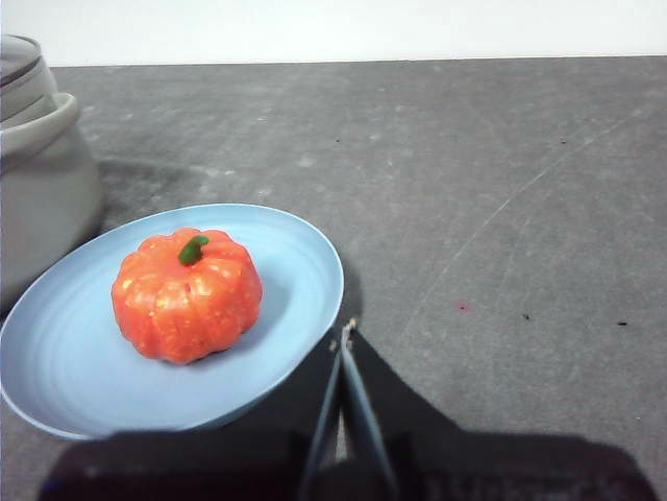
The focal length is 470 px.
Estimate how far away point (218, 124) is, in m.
0.564
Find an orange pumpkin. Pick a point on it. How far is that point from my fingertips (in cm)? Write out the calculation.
Where the fingertips would meet: at (341, 339), depth: about 13.4 cm
Orange pumpkin: at (186, 292), depth: about 24.1 cm
Ahead = object depth - fingertip depth = 24.1 - 13.4 = 10.7 cm
Right of the fingertips: about -8.0 cm
Down from the fingertips: about -0.4 cm
Straight-line distance = sqrt(ahead^2 + right^2 + down^2) = sqrt(10.7^2 + (-8.0)^2 + (-0.4)^2) = 13.4 cm
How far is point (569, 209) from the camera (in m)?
0.368
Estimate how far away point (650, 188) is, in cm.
38.3
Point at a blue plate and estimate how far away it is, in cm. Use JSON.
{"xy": [77, 381], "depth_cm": 26.4}
